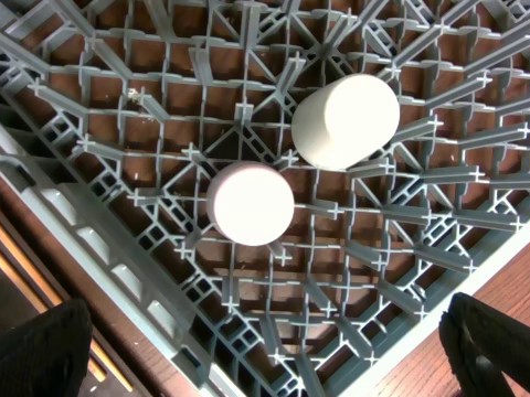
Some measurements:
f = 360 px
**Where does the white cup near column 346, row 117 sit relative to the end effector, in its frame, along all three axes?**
6.0 cm to the right, 1.6 cm up and 18.7 cm forward

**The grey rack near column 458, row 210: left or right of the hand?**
right

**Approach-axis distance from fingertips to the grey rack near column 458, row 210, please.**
~24.9 cm

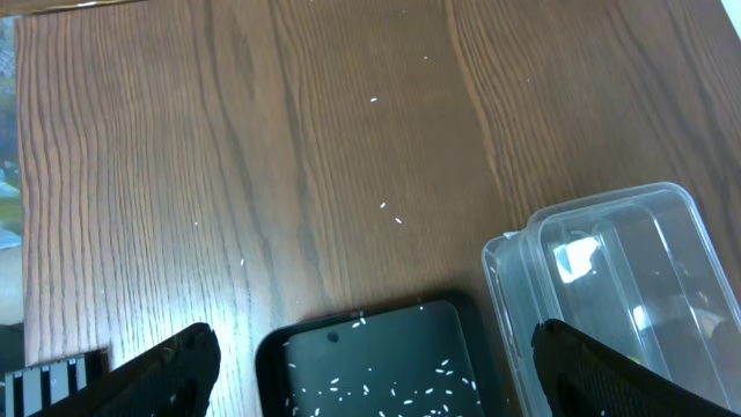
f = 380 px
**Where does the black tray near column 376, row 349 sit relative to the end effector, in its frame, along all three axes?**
0.3 cm to the right, 18.4 cm down and 17.3 cm forward

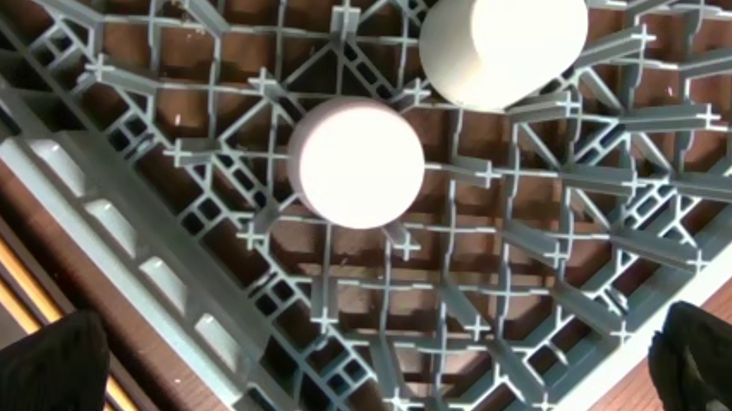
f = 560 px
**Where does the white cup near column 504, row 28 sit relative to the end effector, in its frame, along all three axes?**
6.0 cm to the right, 1.6 cm up and 18.7 cm forward

